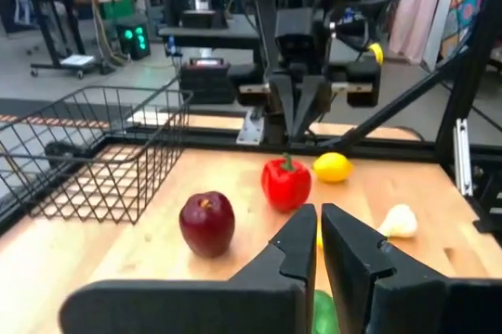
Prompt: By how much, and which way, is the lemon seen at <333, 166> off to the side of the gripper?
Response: My estimate is 0.07 metres to the right.

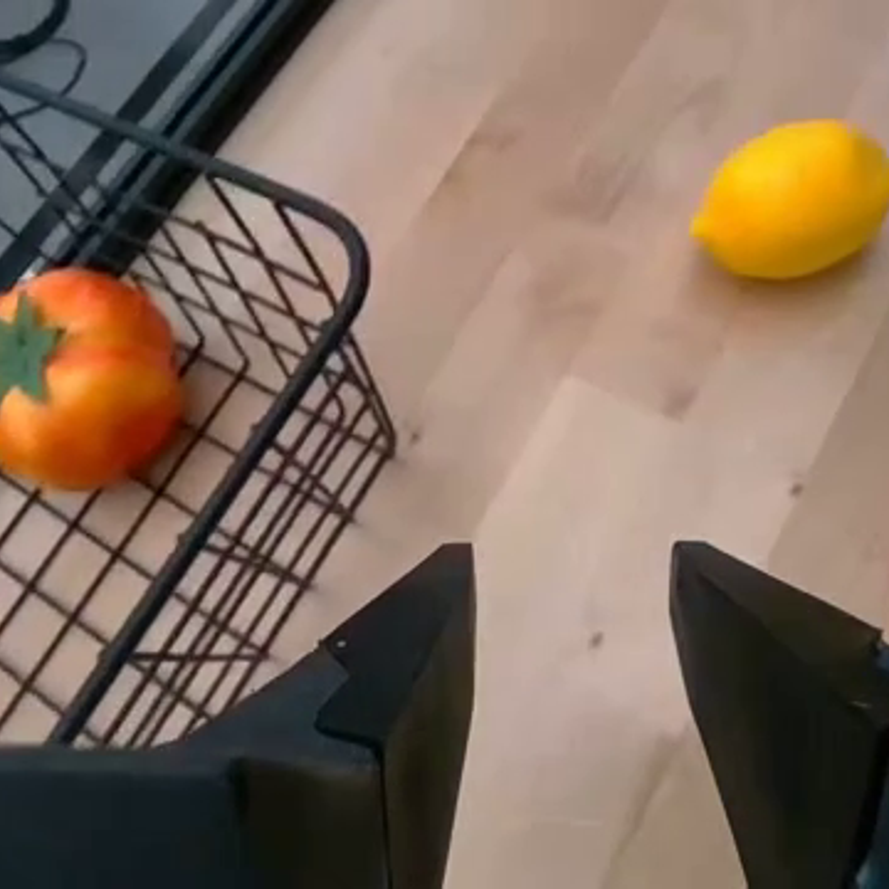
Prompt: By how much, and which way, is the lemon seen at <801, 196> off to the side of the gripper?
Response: My estimate is 0.09 metres to the right.

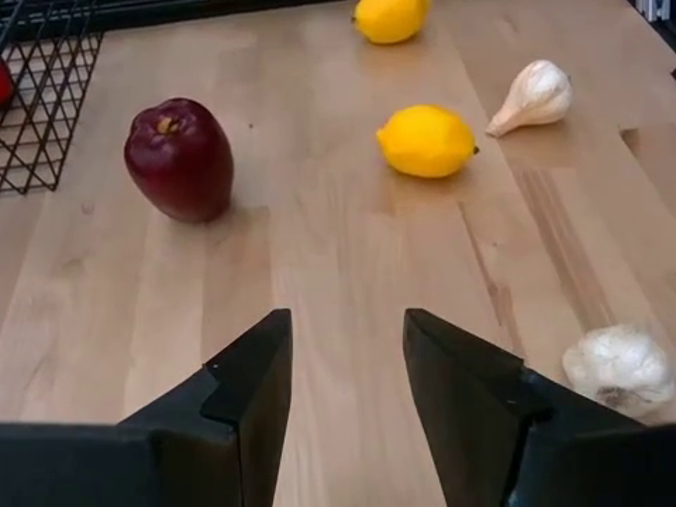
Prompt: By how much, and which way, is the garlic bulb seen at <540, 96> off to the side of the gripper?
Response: My estimate is 0.16 metres to the right.

